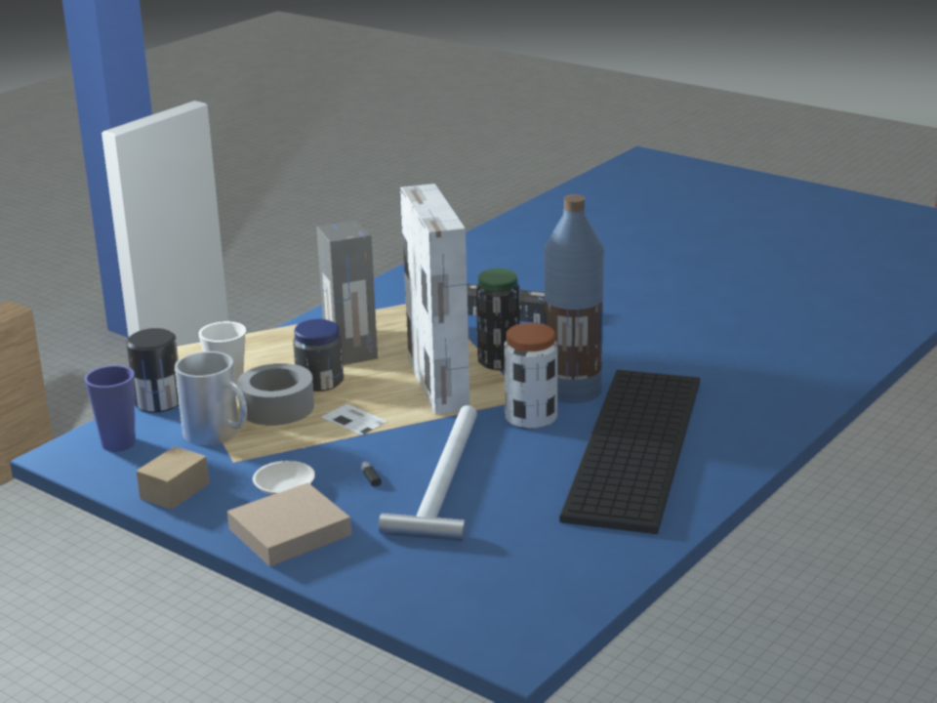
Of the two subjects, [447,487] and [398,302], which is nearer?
[447,487]

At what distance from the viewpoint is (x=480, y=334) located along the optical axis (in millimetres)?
2417

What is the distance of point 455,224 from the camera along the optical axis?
7.234 ft

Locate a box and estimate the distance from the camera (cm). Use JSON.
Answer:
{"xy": [289, 523], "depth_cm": 199.3}

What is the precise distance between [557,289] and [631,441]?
0.821ft

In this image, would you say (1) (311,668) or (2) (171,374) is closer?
(2) (171,374)

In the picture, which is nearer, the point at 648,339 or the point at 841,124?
the point at 648,339

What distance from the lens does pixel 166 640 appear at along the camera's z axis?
132.18 inches

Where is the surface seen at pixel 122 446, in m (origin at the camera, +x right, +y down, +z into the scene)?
(-0.497, 0.137, 2.228)

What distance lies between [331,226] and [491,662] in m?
0.89

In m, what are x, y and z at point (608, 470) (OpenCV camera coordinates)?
(0.192, 0.162, 2.122)

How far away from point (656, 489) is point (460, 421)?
32.1 centimetres

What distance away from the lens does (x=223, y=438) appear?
224.3 centimetres

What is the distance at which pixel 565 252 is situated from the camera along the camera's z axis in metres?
2.23

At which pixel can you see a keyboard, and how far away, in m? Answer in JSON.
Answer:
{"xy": [632, 453], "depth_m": 2.159}

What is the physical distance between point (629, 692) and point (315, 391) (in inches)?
45.49

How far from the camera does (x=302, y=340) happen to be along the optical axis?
7.704ft

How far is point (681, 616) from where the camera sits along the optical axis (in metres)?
3.40

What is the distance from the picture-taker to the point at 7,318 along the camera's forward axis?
12.622 feet
